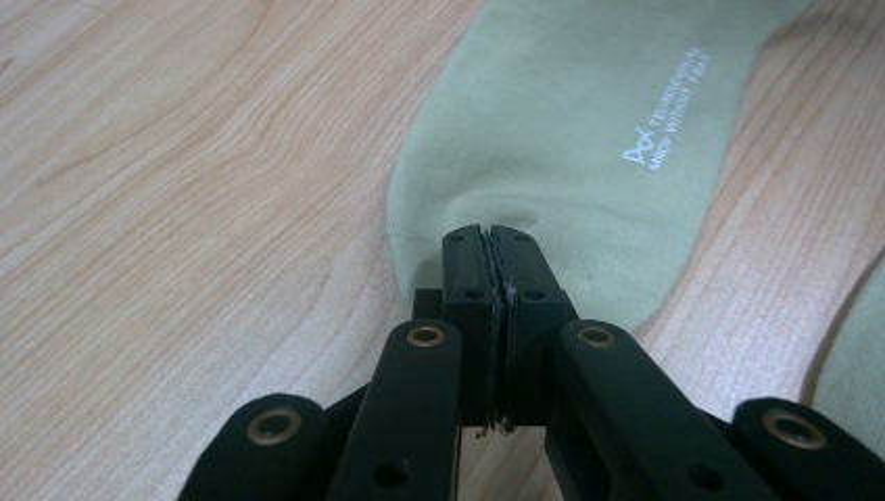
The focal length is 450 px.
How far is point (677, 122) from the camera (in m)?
0.115
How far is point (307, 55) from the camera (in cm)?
15.1
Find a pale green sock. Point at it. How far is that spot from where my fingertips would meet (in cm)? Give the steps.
Where the fingertips would meet: at (483, 276), depth ≈ 11.2 cm
Pale green sock: at (566, 142), depth ≈ 11.3 cm
Ahead = object depth − fingertip depth = 11.3 − 11.2 = 0.1 cm
Right of the fingertips ≈ 2.1 cm
Down from the fingertips ≈ -3.3 cm
Straight-line distance = √(ahead² + right² + down²) = √(0.1² + 2.1² + (-3.3)²) = 3.9 cm
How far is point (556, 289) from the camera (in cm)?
7.7
